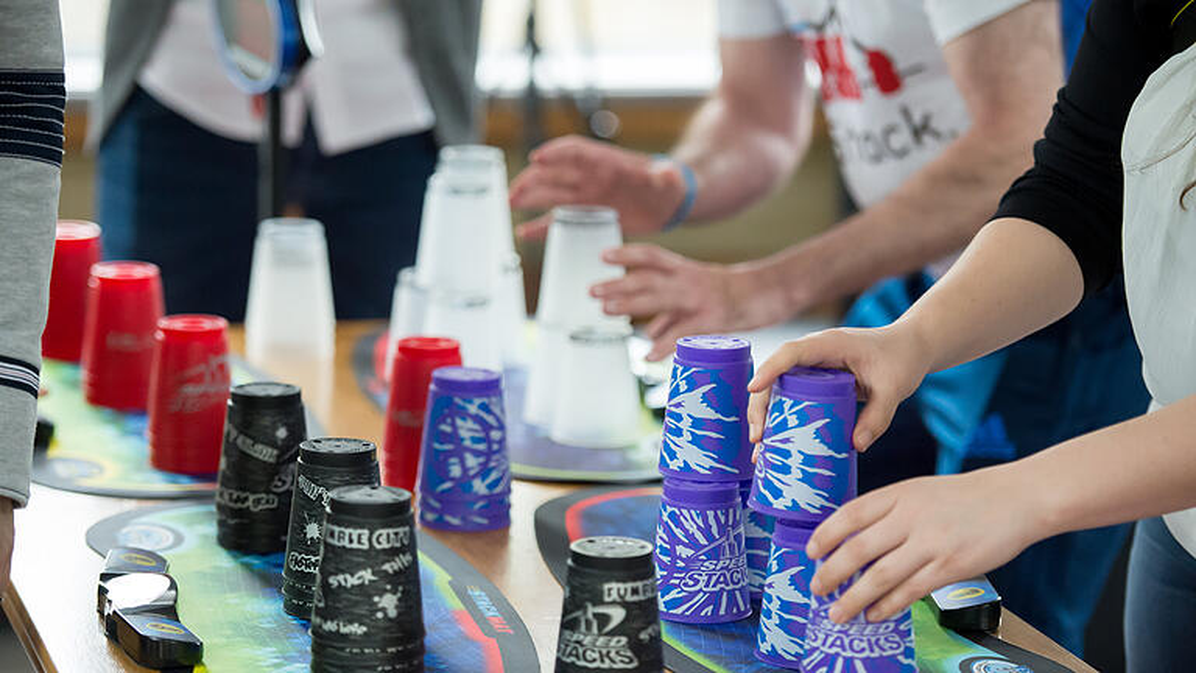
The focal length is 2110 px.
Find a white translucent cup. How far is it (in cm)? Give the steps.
Location: (290, 293)
Edge pixels: (287, 359), (291, 218)
Span in pixels = √((291 - 287)² + (359 - 218)²) = 141 px
Actual span ≈ 10.1 cm
Depth = focal length · actual span / span in pixels = 2110 · 10.1 / 141 = 151.1 cm
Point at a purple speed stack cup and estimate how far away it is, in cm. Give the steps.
Location: (464, 452)
Edge pixels: (464, 368), (464, 530)
Span in pixels = 530 - 368 = 162 px
Actual span ≈ 9.0 cm
Depth = focal length · actual span / span in pixels = 2110 · 9.0 / 162 = 117.2 cm
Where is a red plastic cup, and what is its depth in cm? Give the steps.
Location: (189, 393)
Edge pixels: (182, 472), (193, 315)
Span in pixels = √((193 - 182)² + (472 - 315)²) = 157 px
Actual span ≈ 9.4 cm
Depth = focal length · actual span / span in pixels = 2110 · 9.4 / 157 = 126.3 cm
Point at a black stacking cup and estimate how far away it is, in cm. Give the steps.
Location: (313, 508)
Edge pixels: (284, 609), (344, 438)
Span in pixels = √((344 - 284)² + (609 - 438)²) = 181 px
Actual span ≈ 8.9 cm
Depth = focal length · actual span / span in pixels = 2110 · 8.9 / 181 = 103.8 cm
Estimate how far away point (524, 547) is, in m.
1.157
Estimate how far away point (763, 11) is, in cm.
165.1
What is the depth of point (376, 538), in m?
0.951
